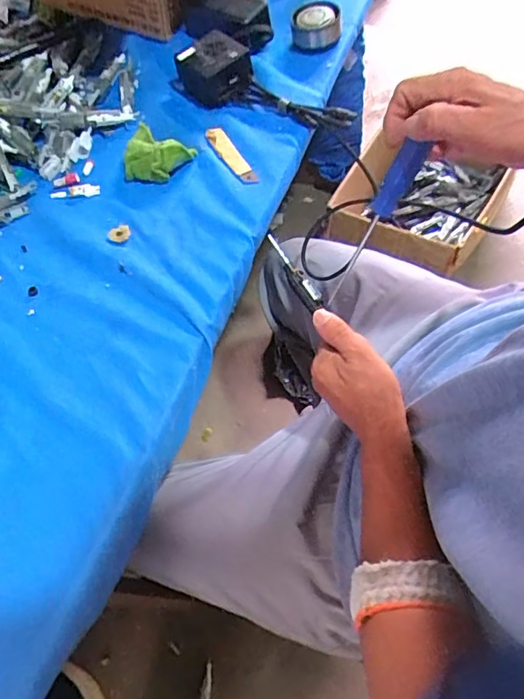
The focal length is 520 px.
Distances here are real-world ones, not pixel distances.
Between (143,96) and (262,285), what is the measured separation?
30.2 cm

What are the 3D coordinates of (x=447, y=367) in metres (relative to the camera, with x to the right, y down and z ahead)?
(0.161, 0.016, 0.449)

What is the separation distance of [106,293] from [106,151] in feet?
0.721

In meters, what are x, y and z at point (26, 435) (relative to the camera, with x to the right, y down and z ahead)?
(-0.225, 0.082, 0.492)

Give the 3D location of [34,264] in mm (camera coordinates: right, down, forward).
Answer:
(-264, -99, 595)

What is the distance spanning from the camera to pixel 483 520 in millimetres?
294

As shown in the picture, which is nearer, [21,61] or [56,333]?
[56,333]

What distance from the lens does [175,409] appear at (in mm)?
494

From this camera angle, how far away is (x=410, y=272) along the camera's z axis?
62.5cm

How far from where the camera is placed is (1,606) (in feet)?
1.384

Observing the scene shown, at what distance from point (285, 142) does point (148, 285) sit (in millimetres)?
250

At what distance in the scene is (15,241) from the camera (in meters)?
0.609

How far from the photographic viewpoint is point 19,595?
0.424 meters

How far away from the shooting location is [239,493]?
549 millimetres

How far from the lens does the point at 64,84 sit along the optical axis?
0.699m

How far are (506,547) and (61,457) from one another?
0.378 m

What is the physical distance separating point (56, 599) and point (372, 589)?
256 millimetres

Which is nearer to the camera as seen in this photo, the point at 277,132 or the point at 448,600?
the point at 448,600

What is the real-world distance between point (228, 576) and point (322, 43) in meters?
0.666

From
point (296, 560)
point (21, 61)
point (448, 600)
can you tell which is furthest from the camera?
point (21, 61)

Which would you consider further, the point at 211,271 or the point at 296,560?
the point at 211,271

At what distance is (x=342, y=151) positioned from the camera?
1.248 metres

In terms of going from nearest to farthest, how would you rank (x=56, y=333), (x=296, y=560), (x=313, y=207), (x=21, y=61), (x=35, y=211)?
(x=296, y=560)
(x=56, y=333)
(x=35, y=211)
(x=21, y=61)
(x=313, y=207)
